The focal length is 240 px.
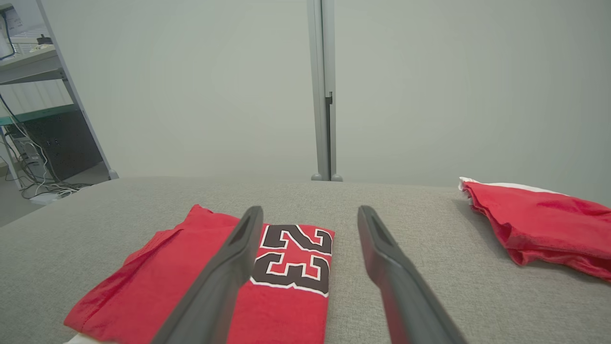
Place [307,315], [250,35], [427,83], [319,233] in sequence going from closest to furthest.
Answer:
[307,315] → [319,233] → [427,83] → [250,35]

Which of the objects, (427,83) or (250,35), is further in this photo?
(250,35)

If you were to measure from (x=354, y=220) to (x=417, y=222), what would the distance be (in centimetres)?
8.3

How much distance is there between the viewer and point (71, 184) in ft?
4.979

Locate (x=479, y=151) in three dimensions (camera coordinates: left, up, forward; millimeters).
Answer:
(-490, 107, 646)

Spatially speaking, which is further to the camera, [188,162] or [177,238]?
[188,162]

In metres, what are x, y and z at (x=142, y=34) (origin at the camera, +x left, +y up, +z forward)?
(0.525, 0.502, 0.742)

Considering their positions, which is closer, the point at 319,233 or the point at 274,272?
the point at 274,272

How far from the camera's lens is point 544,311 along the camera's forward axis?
0.608ft

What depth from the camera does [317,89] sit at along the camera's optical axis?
0.700m

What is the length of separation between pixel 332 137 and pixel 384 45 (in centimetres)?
28.0

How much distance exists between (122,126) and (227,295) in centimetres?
113.8

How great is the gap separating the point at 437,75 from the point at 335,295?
63.2cm

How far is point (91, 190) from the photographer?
1.770ft

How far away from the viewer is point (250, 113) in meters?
0.779

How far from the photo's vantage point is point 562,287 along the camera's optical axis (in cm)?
20.4

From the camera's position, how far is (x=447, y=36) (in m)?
0.557

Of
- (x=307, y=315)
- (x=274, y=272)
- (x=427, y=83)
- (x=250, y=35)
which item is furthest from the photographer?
(x=250, y=35)

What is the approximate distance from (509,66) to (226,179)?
2.358 ft

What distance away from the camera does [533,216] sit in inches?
9.74

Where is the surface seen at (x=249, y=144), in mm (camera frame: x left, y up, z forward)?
(194, 160, 828)

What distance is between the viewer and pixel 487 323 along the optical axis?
18.2 centimetres

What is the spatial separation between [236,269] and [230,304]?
0.41 inches
